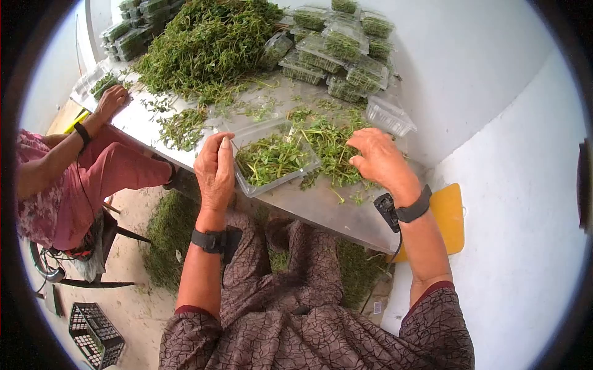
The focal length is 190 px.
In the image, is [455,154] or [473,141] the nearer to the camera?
[473,141]

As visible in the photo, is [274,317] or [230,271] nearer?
[274,317]

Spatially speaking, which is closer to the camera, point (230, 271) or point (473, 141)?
point (230, 271)

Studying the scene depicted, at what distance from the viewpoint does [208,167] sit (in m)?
0.246

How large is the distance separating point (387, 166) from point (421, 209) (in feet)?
0.280

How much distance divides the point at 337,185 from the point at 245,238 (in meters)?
0.270

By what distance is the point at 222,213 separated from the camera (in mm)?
269

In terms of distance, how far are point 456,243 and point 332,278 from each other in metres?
0.624

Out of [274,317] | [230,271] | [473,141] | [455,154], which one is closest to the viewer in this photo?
[274,317]

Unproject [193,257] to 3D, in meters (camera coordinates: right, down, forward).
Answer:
(-0.168, 0.109, 0.238)

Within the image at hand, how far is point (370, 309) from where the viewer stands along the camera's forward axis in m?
0.890

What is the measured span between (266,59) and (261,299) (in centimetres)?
59.5

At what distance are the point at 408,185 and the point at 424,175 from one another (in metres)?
0.990

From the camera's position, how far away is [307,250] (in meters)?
0.466

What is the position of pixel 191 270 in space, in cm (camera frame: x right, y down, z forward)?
(-16.9, 12.9, 23.0)

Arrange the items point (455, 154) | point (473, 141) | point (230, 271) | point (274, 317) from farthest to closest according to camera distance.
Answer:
point (455, 154), point (473, 141), point (230, 271), point (274, 317)

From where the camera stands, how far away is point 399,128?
1.409 feet

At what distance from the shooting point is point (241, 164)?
0.287 meters

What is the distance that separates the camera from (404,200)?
0.245 meters

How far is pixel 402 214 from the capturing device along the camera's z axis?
25.7cm

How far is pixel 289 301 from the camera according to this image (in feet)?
1.108

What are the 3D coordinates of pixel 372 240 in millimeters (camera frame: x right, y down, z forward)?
(129, 102, 329)

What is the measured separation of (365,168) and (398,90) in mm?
545
